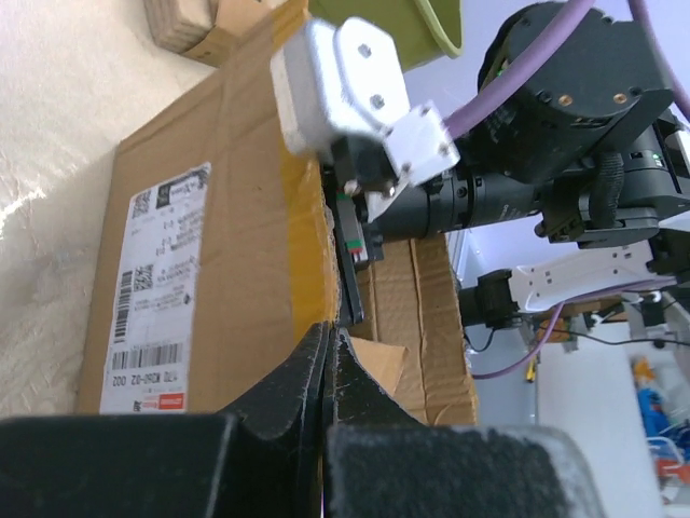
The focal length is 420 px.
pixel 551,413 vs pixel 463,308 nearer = Pixel 463,308
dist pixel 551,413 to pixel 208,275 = 3022 millimeters
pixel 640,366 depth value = 2923 millimeters
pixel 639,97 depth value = 158 millimeters
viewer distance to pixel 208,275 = 191 millimeters
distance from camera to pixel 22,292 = 233 millimeters
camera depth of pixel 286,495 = 56 millimeters
